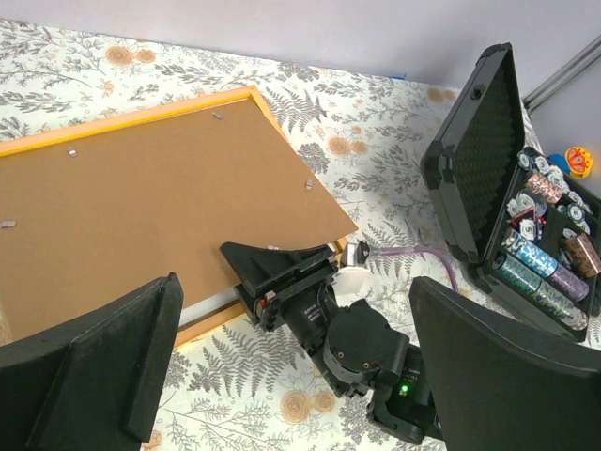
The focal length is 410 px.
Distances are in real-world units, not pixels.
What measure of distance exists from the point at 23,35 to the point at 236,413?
631 mm

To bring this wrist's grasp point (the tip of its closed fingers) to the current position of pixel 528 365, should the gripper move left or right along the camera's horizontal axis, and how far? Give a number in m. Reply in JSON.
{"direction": "right", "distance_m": 0.043}

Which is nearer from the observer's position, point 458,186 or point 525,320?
point 458,186

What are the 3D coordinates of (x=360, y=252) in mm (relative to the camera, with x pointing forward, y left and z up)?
(482, -71, -32)

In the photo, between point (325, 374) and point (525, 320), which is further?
point (525, 320)

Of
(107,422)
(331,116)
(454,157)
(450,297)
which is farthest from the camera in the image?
(331,116)

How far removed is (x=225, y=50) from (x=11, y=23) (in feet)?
1.061

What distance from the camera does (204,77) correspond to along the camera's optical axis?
2.235 feet

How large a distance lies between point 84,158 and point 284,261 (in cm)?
31.7

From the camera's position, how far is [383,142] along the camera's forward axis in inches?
29.53

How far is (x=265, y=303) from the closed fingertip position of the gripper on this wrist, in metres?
0.277

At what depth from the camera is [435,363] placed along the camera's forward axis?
0.401 ft

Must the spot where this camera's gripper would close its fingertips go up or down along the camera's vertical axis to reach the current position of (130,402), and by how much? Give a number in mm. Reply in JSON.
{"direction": "down", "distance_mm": 26}

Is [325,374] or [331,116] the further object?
[331,116]

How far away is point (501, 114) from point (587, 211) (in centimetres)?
26.9

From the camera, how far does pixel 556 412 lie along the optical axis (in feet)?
0.212

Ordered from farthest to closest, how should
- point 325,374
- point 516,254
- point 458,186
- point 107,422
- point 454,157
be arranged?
point 516,254, point 458,186, point 454,157, point 325,374, point 107,422

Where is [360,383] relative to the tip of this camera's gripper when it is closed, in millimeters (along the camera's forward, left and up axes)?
(212, -56, -122)

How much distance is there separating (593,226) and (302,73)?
630 millimetres

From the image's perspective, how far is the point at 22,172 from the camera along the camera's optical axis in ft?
1.671

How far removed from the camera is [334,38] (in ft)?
2.386

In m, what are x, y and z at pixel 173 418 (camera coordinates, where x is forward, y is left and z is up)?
(0.467, 0.149, -0.226)

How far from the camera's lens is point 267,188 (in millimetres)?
585

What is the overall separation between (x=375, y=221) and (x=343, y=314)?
1.137ft

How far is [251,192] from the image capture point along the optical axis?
22.72 inches

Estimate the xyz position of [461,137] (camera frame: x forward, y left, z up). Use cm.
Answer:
(54.3, -21.7, 11.8)

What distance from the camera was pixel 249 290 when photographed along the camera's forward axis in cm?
43.1
